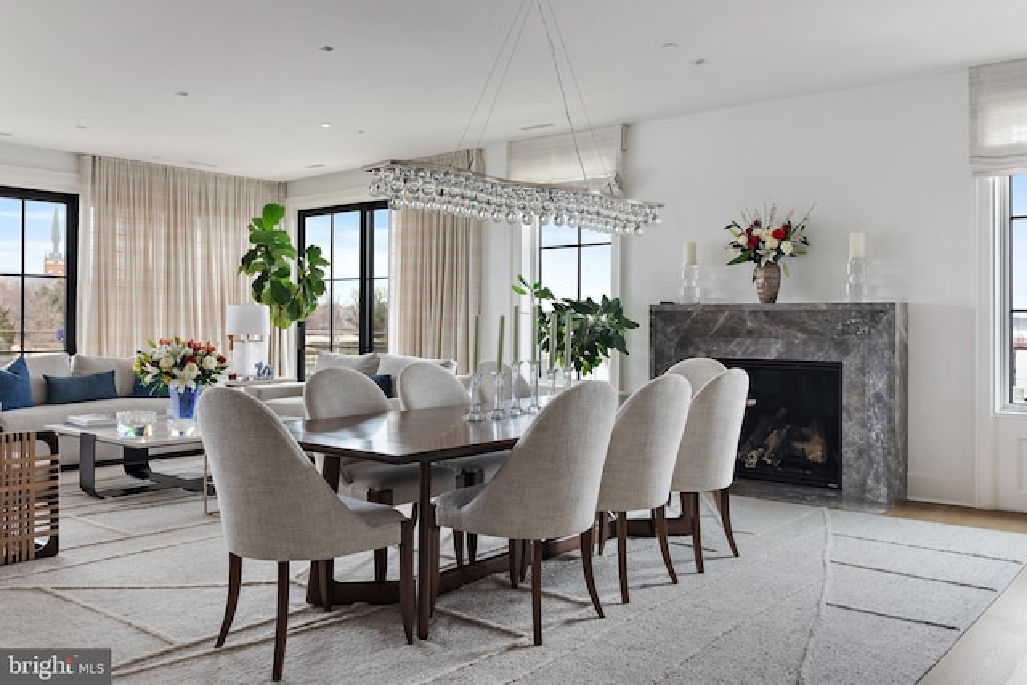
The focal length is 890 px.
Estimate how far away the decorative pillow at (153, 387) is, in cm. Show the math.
Edge pixels: (132, 386), (168, 392)
Actual size ≈ 30.7 cm
Size in pixels = √((168 − 132)² + (392 − 386)²) = 36 px
Distance from the camera = focal length × actual size ÷ size in pixels = 890 × 30.7 ÷ 36 = 759.0 cm
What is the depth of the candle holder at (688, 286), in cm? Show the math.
Edge pixels: (689, 264), (689, 303)
Actual size ≈ 28.3 cm
Size in pixels = 303 − 264 = 39 px
Distance from the camera = focal length × actual size ÷ size in pixels = 890 × 28.3 ÷ 39 = 645.8 cm
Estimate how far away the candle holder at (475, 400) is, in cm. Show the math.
Edge pixels: (475, 372), (474, 422)
Actual size ≈ 22.0 cm
Size in pixels = √((475 − 474)² + (422 − 372)²) = 50 px
Distance from the camera = focal length × actual size ÷ size in pixels = 890 × 22.0 ÷ 50 = 391.6 cm
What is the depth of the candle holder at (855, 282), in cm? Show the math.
Edge pixels: (855, 256), (855, 301)
Actual size ≈ 28.7 cm
Size in pixels = 301 − 256 = 45 px
Distance from the camera = focal length × actual size ÷ size in pixels = 890 × 28.7 ÷ 45 = 567.6 cm
